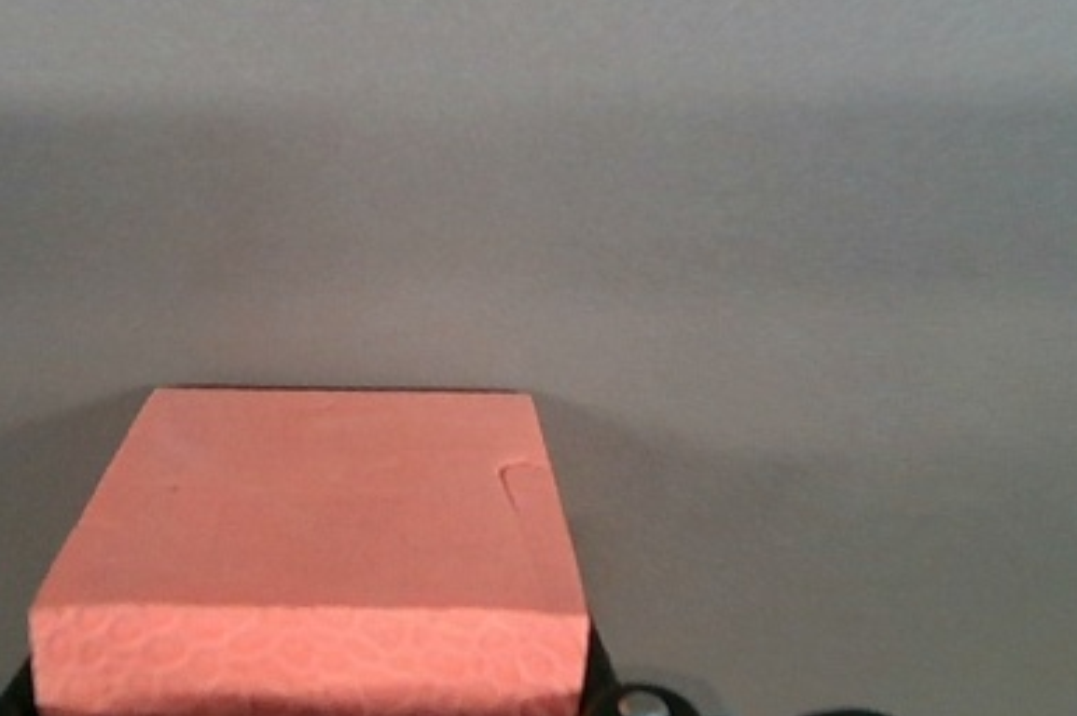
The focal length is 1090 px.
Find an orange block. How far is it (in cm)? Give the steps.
Position in the image: (314, 625)
Endpoints: (32, 632), (586, 632)
Size in pixels = 586 - 32 = 554 px
True size ≈ 5.9 cm
Depth = focal length · true size / size in pixels = 1090 · 5.9 / 554 = 11.6 cm
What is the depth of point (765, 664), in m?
0.19
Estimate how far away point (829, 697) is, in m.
0.19
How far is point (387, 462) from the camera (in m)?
0.15
